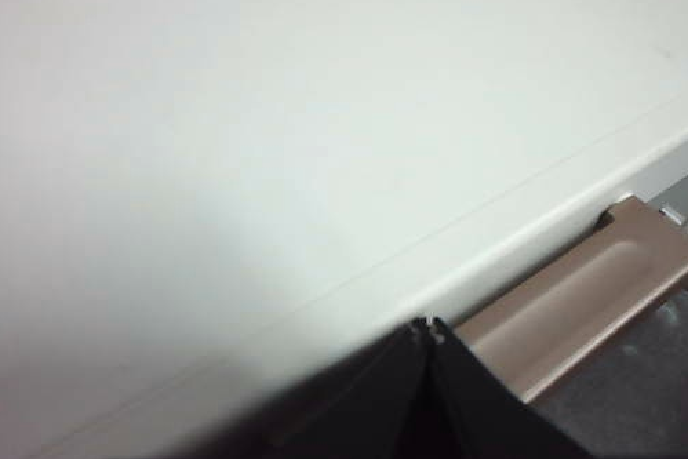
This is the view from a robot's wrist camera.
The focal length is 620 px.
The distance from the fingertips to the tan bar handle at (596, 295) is 0.058 m.
